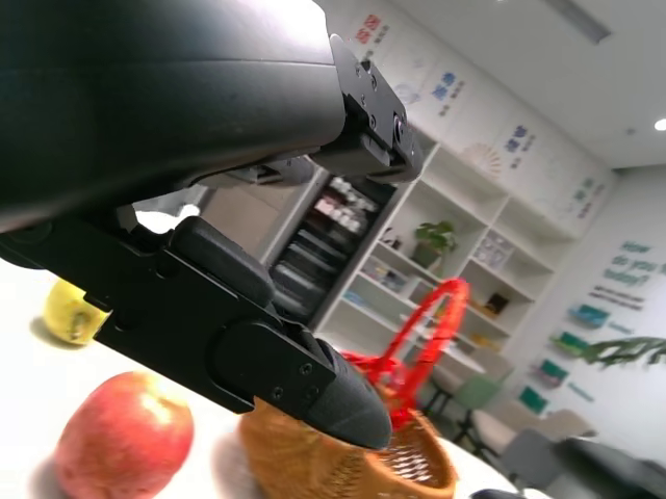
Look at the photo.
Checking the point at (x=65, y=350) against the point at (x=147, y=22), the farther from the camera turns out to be the point at (x=65, y=350).
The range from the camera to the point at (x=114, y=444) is 22.6 centimetres.
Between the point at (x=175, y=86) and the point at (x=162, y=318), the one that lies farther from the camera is the point at (x=162, y=318).
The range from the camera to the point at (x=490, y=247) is 385.7 centimetres.
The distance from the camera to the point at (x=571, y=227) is 371.9 centimetres.
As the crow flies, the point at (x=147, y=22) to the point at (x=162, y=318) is 5.8 centimetres.
